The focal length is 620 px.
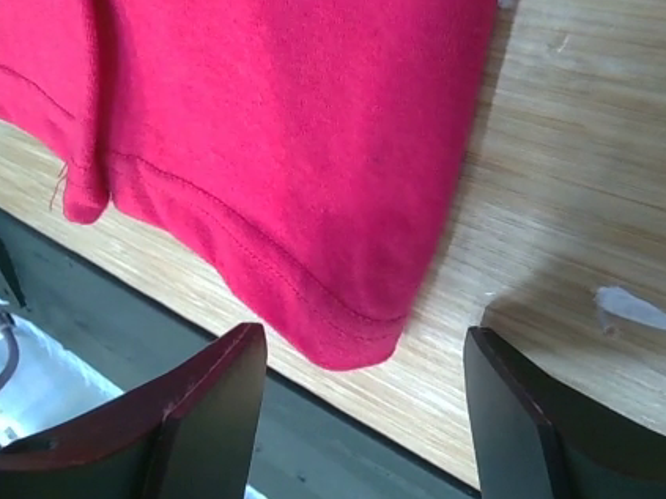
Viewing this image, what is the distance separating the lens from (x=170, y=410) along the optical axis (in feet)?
0.29

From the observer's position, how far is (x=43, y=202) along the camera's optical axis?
11.62 inches

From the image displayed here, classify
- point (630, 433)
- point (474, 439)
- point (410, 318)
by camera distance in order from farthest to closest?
point (410, 318)
point (474, 439)
point (630, 433)

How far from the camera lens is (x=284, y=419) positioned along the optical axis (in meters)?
0.25

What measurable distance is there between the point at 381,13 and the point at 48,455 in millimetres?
85

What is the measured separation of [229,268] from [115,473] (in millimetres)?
113

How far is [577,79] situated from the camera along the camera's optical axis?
0.314ft

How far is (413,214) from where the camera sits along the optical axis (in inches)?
5.15

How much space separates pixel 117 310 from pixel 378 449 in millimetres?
157

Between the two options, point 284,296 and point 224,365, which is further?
point 284,296

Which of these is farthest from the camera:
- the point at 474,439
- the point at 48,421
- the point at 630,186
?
the point at 48,421

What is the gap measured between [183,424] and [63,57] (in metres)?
0.14

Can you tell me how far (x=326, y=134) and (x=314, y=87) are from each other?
0.01 metres

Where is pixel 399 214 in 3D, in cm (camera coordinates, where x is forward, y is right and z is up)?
(13.3, 1.4, 0.7)

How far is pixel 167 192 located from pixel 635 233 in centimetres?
12.9

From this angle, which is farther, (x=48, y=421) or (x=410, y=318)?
(x=48, y=421)

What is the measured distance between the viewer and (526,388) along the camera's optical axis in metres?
0.10

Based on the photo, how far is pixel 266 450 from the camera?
0.28m

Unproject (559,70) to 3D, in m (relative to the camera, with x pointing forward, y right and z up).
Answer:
(0.097, 0.036, 0.029)

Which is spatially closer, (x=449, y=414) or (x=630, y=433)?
(x=630, y=433)

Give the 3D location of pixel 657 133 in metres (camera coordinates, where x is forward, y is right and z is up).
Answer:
(0.092, 0.050, 0.018)

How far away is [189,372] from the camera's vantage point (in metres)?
0.11

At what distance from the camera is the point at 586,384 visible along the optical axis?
131 mm
